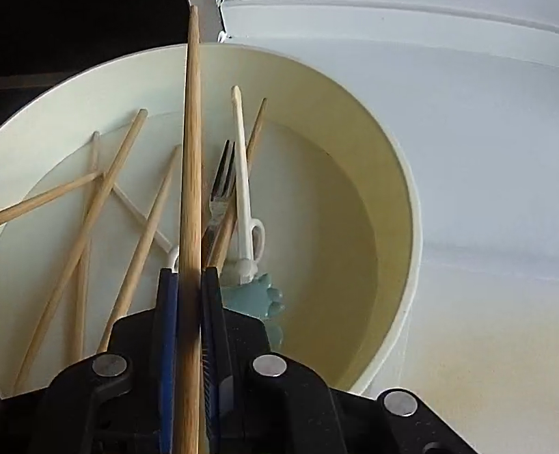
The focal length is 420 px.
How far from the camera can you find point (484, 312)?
0.748 feet

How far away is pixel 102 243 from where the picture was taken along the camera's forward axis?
0.848 feet

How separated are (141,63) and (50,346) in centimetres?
21.2

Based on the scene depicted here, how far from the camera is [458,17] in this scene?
364 mm

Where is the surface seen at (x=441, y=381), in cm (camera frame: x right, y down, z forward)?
(9.2, 8.4, 20.9)

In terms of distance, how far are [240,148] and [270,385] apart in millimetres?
191

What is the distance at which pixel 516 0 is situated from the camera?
0.34 m

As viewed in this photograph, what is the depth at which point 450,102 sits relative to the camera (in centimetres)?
34.2

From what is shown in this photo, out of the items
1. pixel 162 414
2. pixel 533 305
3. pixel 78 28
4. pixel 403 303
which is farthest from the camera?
pixel 78 28

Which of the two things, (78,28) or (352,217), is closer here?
(352,217)

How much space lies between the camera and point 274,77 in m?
0.27

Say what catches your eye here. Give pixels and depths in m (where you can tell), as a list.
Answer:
- wide cream bowl [396,199]: 0.212 m
- longer chopstick [192,130]

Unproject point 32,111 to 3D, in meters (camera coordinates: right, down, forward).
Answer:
(-0.182, -0.085, 0.266)

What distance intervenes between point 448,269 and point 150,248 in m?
0.19

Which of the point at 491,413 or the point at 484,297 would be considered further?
the point at 484,297

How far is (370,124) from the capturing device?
0.747 feet

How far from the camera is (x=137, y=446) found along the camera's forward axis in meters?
0.06

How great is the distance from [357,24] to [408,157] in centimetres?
17.6
